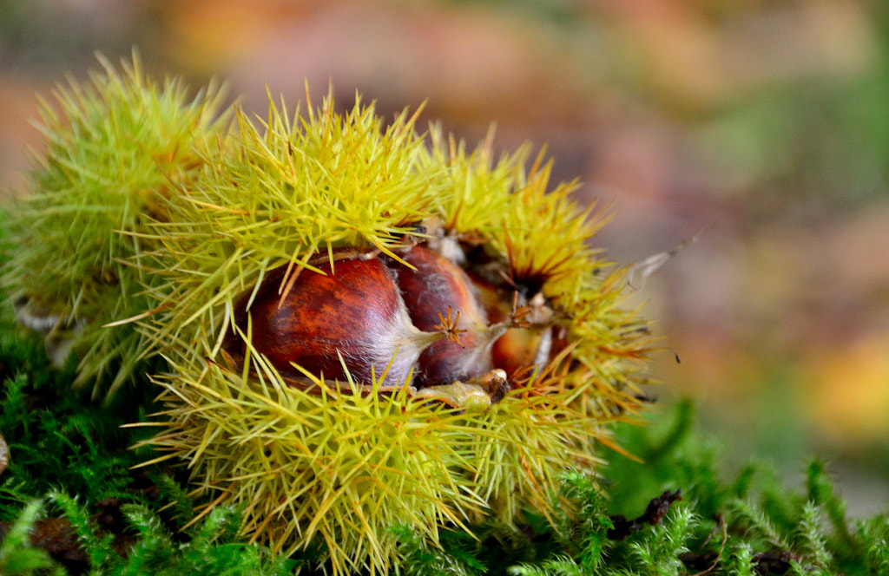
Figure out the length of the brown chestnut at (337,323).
Roughly 29 mm at its longest.

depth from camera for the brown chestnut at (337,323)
Approximately 133 mm.

